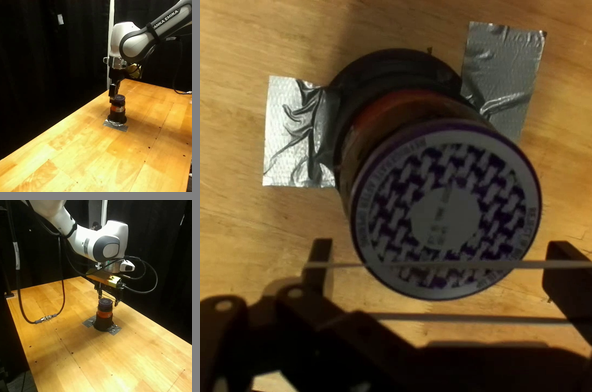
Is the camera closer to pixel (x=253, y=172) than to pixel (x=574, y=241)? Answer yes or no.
yes
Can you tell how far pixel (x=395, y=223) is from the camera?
141mm
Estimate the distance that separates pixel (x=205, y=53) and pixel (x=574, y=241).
281mm
